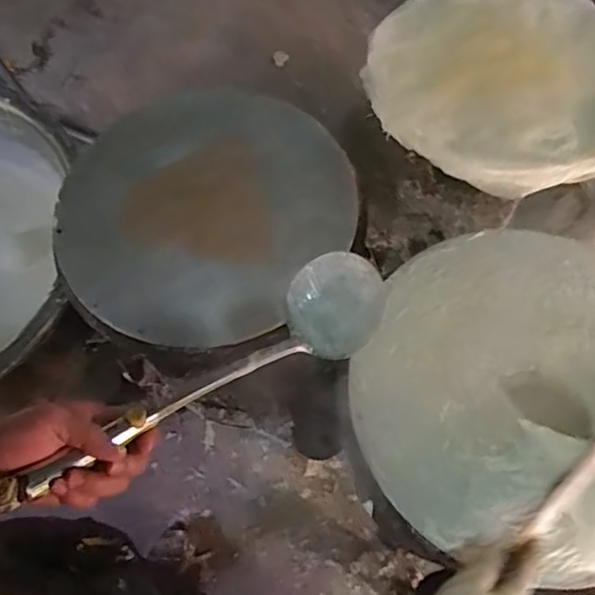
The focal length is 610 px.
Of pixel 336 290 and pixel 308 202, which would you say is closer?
pixel 336 290

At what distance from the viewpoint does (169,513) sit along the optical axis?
1455 mm

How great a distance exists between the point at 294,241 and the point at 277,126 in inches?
8.17

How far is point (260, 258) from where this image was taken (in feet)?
2.55

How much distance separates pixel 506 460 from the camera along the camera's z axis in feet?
2.10

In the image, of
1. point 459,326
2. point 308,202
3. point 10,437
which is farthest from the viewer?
point 308,202

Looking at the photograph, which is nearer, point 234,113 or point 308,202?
point 308,202

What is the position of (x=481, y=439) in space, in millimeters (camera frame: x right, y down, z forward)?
(195, 151, 652)

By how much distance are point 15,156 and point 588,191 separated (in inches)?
48.99

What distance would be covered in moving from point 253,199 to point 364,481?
0.40 m

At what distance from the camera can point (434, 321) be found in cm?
71.1

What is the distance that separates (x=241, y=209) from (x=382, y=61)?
0.31m

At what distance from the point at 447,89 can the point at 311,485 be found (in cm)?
95.8

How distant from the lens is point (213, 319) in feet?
2.42

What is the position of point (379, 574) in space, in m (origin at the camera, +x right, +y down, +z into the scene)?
(0.179, 0.603, 1.341)

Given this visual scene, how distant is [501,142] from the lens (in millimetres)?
840

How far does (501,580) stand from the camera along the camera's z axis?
0.54m

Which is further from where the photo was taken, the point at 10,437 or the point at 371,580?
the point at 371,580

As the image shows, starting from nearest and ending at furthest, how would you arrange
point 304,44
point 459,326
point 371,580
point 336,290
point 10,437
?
point 10,437
point 336,290
point 459,326
point 371,580
point 304,44

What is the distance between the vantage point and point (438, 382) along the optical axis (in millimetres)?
681

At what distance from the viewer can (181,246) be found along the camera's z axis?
2.620ft

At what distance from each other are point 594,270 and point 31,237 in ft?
2.82

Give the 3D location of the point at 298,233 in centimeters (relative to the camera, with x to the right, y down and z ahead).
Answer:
(0.1, -8.3, 79.4)
